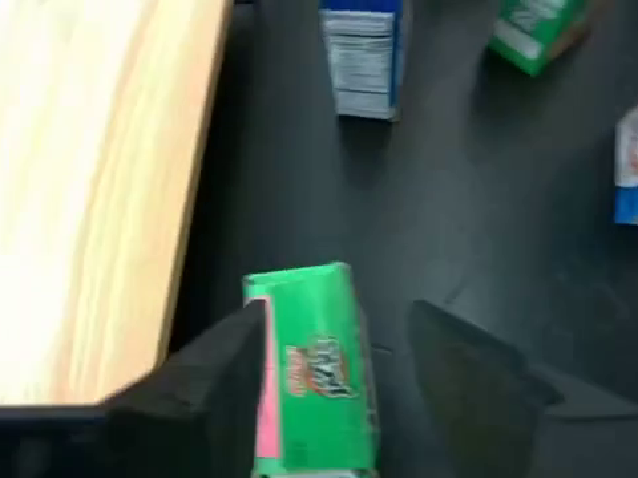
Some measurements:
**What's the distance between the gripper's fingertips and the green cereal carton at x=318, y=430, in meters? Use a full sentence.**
The Euclidean distance from the gripper fingertips to the green cereal carton at x=318, y=430 is 0.052 meters.

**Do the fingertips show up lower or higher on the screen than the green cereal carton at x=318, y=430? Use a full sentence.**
The fingertips are higher in the image.

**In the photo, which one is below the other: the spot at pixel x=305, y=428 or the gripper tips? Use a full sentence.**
The spot at pixel x=305, y=428 appears below the gripper tips in the photo.

